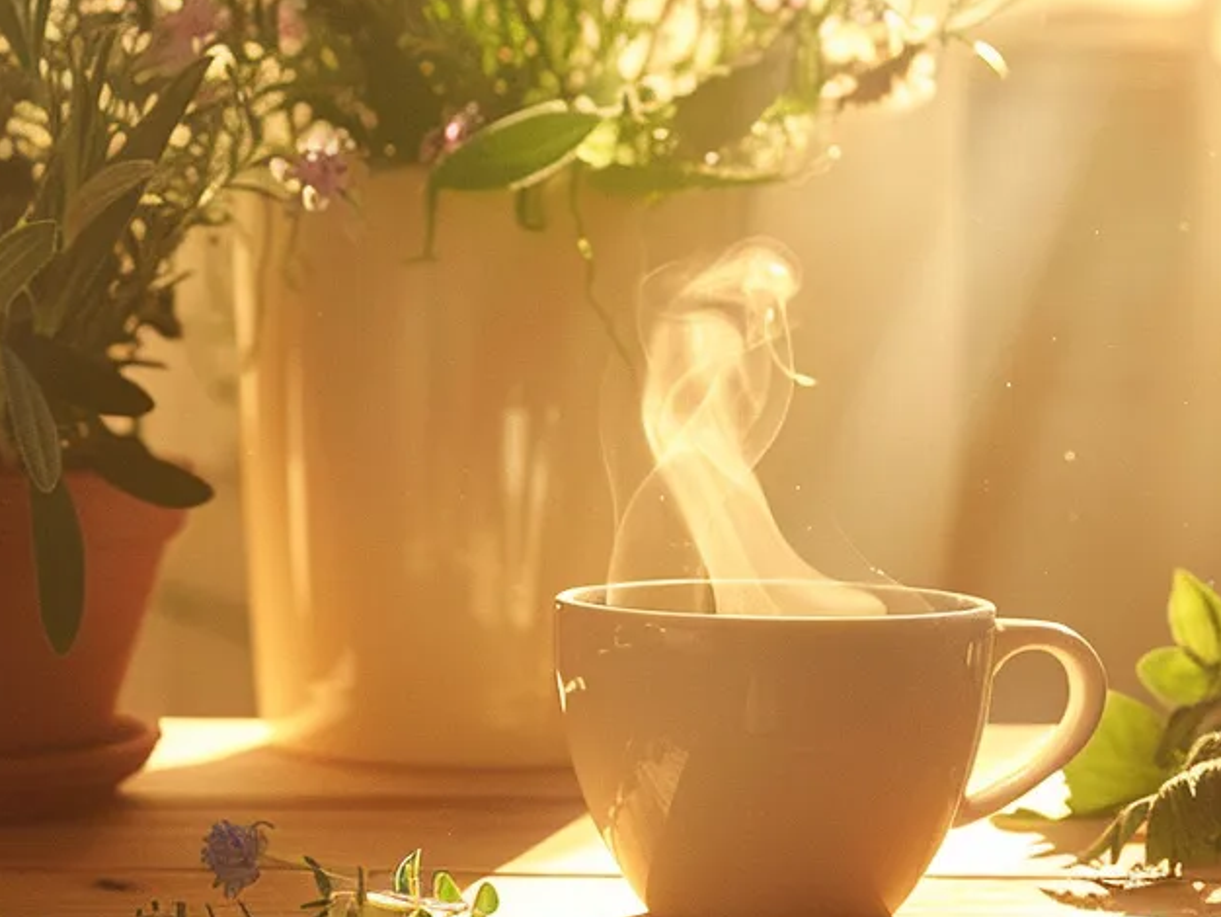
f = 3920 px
Looking through the camera, the white ceramic cup located at [788, 740] is about 89 cm away.
From the camera's viewpoint, the farther of pixel [662, 166] and pixel [909, 301] is pixel [909, 301].
The distance between the lens and pixel [486, 685] is 113 cm.
The z-distance from the camera to pixel [441, 580] is 112 cm.
Straight-line distance, the white ceramic cup located at [788, 740] to pixel [662, 166]: 26 cm.
In the real scene, pixel [909, 301] and pixel [486, 685] are separated by 25 cm, point to point.
